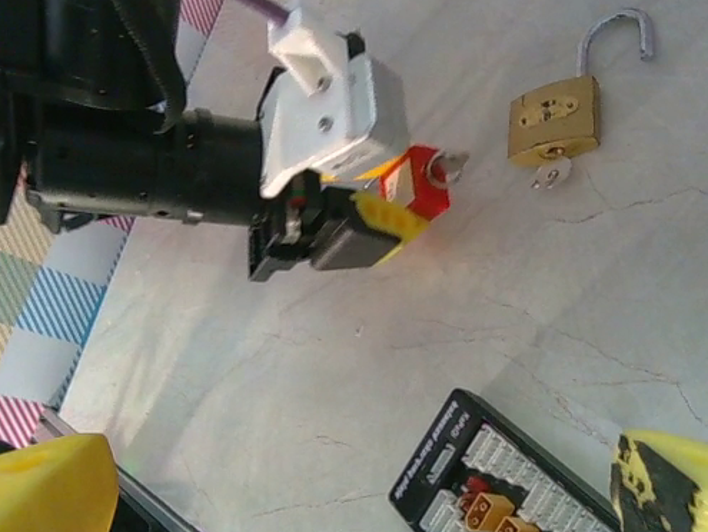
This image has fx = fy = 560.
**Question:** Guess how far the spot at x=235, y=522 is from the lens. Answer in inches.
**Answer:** 15in

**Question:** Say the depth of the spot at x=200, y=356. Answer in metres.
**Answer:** 0.50m

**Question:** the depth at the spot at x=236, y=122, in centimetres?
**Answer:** 28cm

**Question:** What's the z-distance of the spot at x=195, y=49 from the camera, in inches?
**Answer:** 35in

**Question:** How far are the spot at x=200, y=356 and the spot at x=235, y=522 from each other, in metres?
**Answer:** 0.16m

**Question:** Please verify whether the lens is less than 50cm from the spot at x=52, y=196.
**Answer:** Yes

